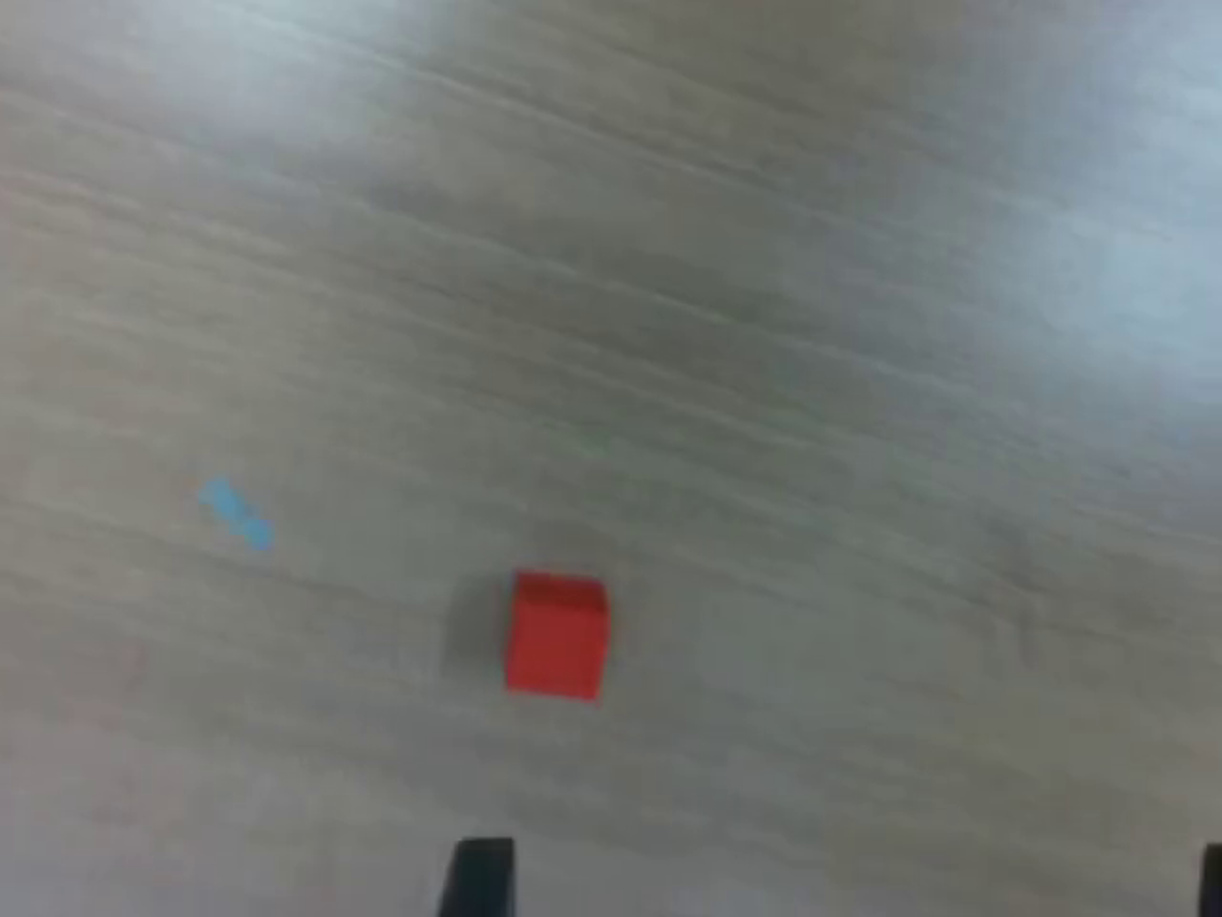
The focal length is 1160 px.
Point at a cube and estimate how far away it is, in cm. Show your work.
Location: (562, 616)
Edge pixels: (513, 629), (606, 641)
Size in the image = sqrt((606 - 513)^2 + (641 - 629)^2) = 94 px
Real size ≈ 2.5 cm
Distance = focal length * real size / size in the image = 1160 * 2.5 / 94 = 30.9 cm
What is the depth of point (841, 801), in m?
0.355
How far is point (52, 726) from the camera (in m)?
0.331
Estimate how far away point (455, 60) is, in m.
0.306
